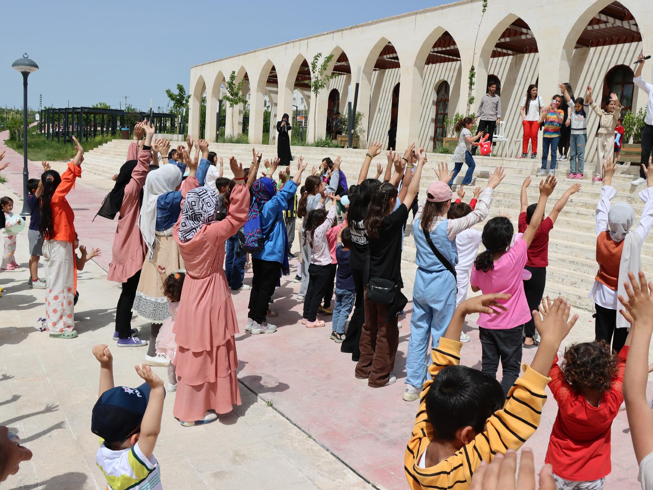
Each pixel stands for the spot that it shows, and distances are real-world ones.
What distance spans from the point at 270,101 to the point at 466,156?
2752 centimetres

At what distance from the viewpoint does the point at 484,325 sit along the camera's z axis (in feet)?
13.6

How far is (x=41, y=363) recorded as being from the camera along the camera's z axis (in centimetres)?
513

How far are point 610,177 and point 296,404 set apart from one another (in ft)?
10.7

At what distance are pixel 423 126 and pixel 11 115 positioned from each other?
66.4 meters

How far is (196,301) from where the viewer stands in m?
4.08

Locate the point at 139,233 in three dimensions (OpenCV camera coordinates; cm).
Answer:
(-185, -11, 557)

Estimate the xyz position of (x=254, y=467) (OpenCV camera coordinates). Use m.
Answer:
(-0.46, 1.42, 3.57)

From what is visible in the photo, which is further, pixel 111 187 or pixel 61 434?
pixel 111 187

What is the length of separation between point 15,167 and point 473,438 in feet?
109

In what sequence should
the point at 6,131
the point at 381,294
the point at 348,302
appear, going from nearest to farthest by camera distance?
the point at 381,294, the point at 348,302, the point at 6,131

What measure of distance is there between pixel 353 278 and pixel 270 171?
154cm

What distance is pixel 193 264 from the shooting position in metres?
4.08

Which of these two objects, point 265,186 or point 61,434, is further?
point 265,186

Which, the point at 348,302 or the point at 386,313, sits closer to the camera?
the point at 386,313

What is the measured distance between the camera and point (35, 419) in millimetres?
4098

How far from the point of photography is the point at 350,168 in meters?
16.0

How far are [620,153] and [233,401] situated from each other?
31.5ft

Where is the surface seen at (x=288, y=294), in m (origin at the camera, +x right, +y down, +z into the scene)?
(-0.54, 0.70, 7.88)

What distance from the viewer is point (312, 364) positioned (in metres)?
5.35

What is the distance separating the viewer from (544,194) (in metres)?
4.07

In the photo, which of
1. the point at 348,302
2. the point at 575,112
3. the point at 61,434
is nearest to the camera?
the point at 61,434

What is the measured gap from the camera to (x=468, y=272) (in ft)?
18.4
